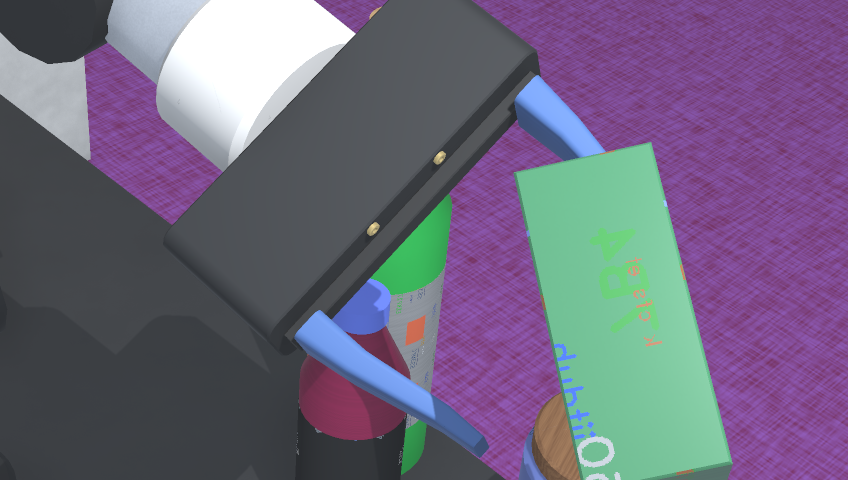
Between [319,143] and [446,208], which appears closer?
[319,143]

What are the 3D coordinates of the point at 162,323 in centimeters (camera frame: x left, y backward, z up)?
(17.6, -102.2, -5.6)

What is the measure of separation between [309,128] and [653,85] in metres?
2.35

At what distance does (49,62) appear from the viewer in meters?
0.58

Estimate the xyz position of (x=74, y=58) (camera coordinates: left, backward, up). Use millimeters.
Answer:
(131, -567, 68)

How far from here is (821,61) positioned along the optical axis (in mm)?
2940

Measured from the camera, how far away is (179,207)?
2.41 meters

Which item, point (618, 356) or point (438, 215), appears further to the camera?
point (438, 215)

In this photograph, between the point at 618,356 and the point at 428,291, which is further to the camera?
the point at 428,291

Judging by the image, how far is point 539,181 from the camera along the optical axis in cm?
43.8

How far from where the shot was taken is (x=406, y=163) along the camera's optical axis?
1.710 ft

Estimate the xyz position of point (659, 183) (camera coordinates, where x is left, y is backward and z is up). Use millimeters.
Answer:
(-67, -433, 16)

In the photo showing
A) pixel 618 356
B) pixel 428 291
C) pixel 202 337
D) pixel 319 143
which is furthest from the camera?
pixel 202 337

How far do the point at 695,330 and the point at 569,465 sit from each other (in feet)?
1.16

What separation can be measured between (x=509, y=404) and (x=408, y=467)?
1198 mm

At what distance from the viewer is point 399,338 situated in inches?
33.65

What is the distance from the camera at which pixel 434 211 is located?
0.82 meters

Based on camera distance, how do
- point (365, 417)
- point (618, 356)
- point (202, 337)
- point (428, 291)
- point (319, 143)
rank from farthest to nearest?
point (202, 337) → point (428, 291) → point (365, 417) → point (319, 143) → point (618, 356)

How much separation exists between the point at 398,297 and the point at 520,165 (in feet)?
5.78

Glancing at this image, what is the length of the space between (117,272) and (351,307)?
341 millimetres

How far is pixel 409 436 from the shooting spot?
36.00 inches

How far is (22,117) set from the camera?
119.7 cm

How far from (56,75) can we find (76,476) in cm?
153.2
